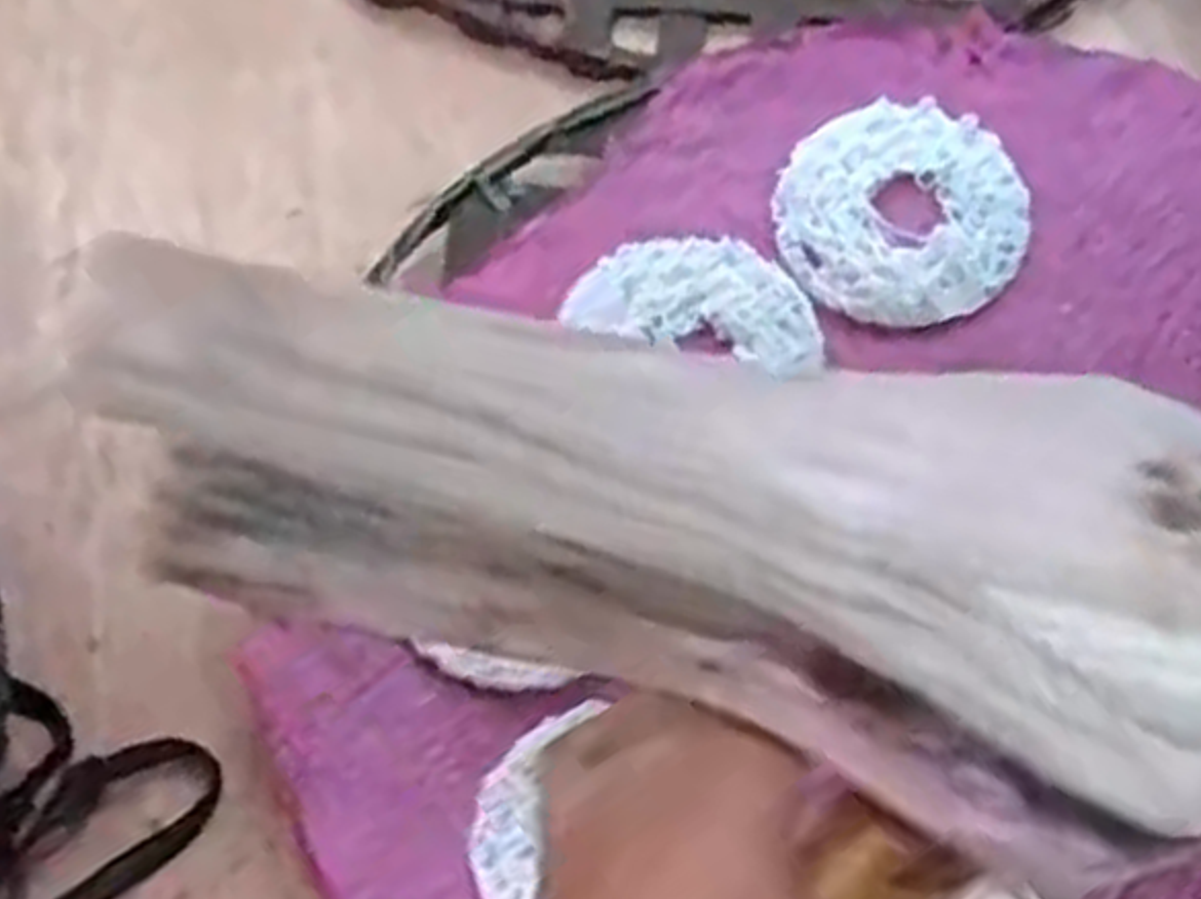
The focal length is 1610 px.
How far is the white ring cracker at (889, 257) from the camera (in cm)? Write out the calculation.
Edges: (770, 210), (1031, 210)
Actual size ≈ 8.4 cm
Apparent size = 1031 - 770 = 261 px
Depth = focal length × actual size / apparent size = 1610 × 8.4 / 261 = 51.8 cm
